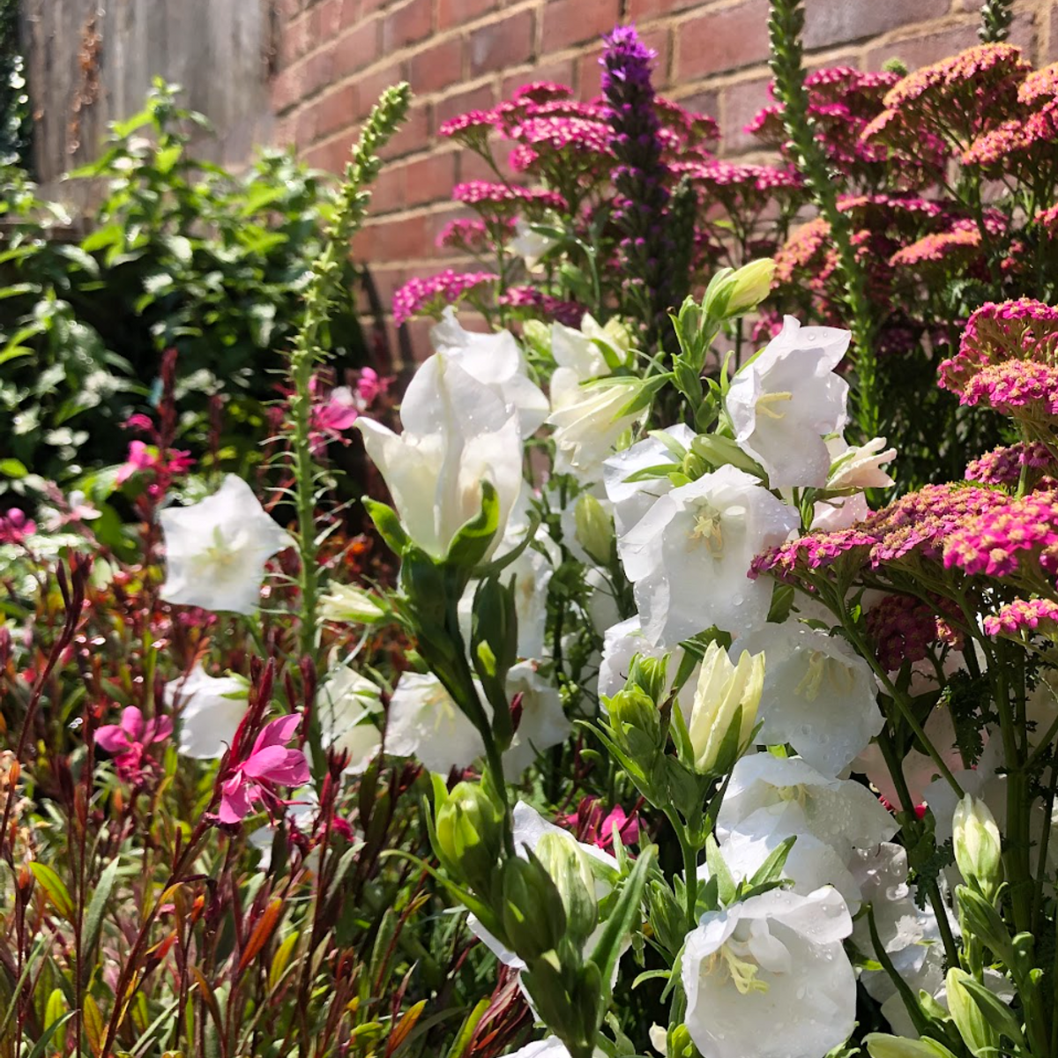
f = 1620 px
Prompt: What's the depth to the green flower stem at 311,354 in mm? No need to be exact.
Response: 645

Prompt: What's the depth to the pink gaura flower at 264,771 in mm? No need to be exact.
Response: 455

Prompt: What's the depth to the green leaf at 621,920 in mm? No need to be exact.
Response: 391

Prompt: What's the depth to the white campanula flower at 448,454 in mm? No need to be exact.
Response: 405

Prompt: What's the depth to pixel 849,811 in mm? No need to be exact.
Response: 470

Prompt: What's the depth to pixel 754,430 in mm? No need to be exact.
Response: 480

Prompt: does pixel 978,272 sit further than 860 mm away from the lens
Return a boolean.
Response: False

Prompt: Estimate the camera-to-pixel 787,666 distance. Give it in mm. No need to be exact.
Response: 475

